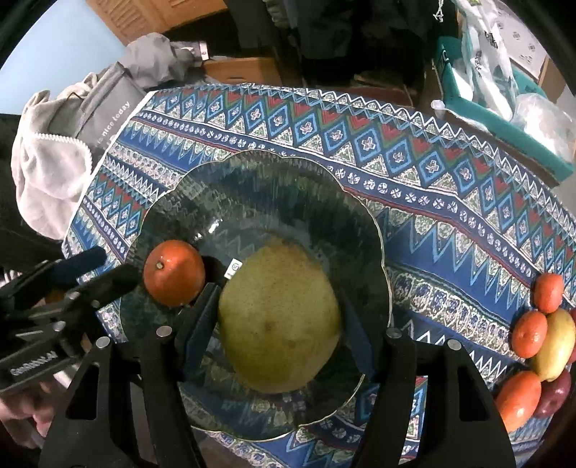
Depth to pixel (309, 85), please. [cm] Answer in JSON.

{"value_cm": 64}

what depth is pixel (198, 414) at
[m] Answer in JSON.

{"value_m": 0.16}

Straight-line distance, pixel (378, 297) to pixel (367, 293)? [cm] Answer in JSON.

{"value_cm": 1}

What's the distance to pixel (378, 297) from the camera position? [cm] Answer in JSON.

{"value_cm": 12}

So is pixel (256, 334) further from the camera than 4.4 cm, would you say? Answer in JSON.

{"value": true}

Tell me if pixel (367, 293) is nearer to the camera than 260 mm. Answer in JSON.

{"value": true}

